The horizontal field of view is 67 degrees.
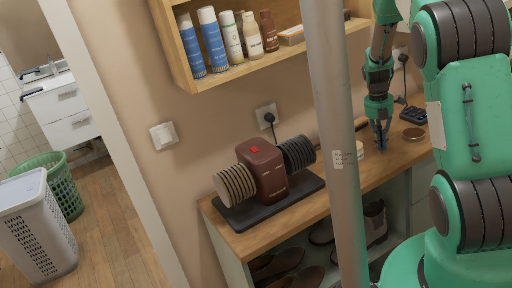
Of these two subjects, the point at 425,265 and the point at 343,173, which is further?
the point at 425,265

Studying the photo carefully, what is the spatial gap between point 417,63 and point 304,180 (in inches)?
30.03

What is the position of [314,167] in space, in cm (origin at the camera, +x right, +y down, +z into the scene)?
(21.8, 8.8, 143.4)

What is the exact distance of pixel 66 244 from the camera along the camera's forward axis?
2454mm

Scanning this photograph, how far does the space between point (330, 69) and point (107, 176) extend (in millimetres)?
3394

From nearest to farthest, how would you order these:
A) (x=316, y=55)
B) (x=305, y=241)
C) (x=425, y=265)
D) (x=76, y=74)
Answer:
1. (x=316, y=55)
2. (x=425, y=265)
3. (x=76, y=74)
4. (x=305, y=241)

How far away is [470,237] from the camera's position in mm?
579

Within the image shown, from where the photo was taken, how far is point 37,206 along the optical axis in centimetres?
223.9

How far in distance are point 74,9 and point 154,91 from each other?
12.25 inches

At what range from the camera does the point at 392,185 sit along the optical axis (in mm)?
1493

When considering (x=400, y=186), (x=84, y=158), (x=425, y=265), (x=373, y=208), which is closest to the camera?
(x=425, y=265)

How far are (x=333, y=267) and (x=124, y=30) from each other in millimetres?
1137

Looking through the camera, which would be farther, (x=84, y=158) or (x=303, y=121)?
(x=84, y=158)

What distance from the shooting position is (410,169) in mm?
1394

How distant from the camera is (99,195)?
3.269m

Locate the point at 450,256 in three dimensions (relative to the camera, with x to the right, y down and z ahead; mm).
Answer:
(323, 187, 639)

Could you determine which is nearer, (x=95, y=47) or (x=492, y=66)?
(x=492, y=66)

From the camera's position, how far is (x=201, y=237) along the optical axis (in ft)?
4.871

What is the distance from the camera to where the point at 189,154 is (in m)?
1.336

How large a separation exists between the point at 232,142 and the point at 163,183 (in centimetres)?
28.4

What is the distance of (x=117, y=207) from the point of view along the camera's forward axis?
3052 millimetres

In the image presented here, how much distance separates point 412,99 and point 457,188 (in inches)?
48.88

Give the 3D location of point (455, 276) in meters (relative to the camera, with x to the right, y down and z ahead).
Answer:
(0.328, 0.218, 0.631)
